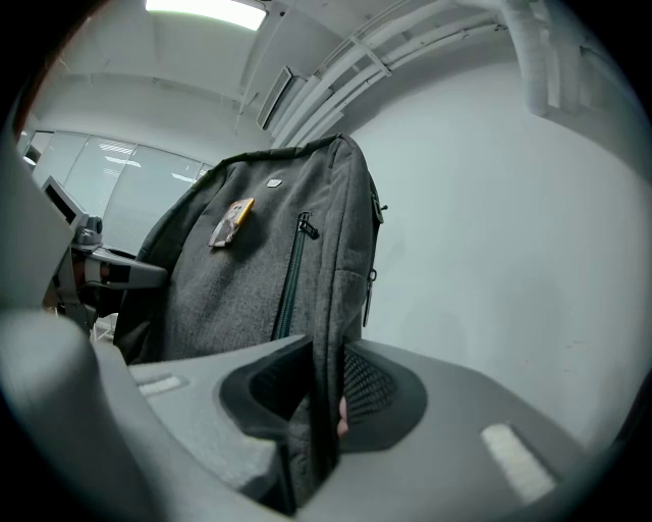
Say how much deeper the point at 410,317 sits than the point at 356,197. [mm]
482

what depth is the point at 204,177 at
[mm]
190

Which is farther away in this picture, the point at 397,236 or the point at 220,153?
point at 220,153

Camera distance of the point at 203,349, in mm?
109

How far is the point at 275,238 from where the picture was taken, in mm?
144

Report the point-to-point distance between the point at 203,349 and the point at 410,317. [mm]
708

